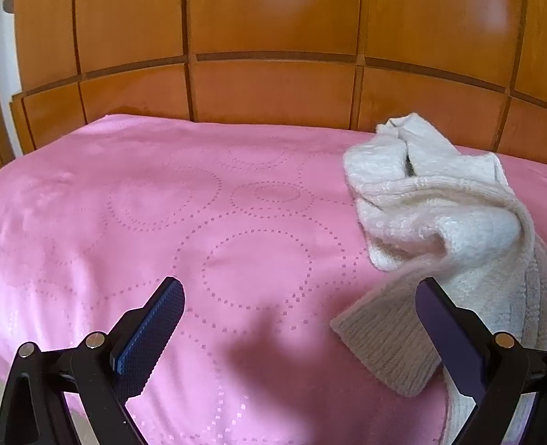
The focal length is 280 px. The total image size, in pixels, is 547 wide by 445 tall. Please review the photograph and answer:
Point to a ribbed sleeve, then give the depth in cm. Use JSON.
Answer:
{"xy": [386, 345], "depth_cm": 16.4}

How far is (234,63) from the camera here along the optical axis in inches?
19.17

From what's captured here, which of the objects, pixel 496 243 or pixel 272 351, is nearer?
pixel 496 243

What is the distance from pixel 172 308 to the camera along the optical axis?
4.00 inches

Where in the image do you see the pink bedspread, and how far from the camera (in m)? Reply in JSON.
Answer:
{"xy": [163, 217], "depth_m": 0.295}

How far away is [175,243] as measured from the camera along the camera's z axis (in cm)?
26.4

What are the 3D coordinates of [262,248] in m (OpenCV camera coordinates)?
(-0.010, 0.024, 0.259)

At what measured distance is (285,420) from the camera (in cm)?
14.4

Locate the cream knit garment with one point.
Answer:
(439, 217)

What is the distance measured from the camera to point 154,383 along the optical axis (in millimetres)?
160

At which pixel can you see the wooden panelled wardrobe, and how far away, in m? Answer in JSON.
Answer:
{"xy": [277, 9], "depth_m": 0.406}

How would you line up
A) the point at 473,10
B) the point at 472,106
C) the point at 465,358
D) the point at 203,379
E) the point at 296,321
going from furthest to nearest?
the point at 472,106 → the point at 473,10 → the point at 296,321 → the point at 203,379 → the point at 465,358

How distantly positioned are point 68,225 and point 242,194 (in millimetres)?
220

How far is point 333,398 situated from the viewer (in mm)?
154

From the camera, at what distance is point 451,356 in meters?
0.072

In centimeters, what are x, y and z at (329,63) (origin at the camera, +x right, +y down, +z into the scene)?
(10.1, -29.4, 45.9)

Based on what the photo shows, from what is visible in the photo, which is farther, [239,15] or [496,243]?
[239,15]

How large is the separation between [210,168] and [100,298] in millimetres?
235

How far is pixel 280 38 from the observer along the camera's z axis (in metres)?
0.443

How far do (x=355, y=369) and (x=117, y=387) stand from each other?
156 millimetres

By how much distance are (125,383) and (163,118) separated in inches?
23.78
